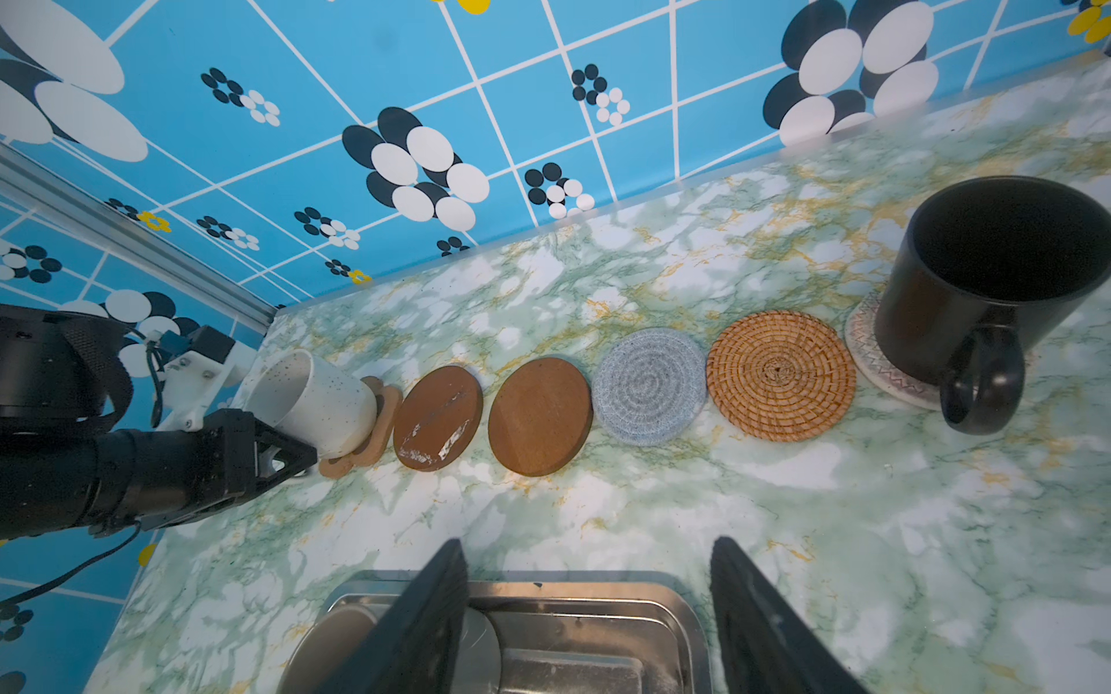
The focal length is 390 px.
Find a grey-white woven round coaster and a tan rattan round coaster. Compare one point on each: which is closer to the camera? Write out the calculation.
Grey-white woven round coaster: at (650, 377), depth: about 34.8 cm
Tan rattan round coaster: at (781, 372), depth: about 30.8 cm
Compare the depths: 30.8 < 34.8
Answer: tan rattan round coaster
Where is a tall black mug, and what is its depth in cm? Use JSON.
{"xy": [1004, 254], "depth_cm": 23.8}
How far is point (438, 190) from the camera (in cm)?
52.5
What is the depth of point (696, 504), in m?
0.291
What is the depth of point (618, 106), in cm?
43.1
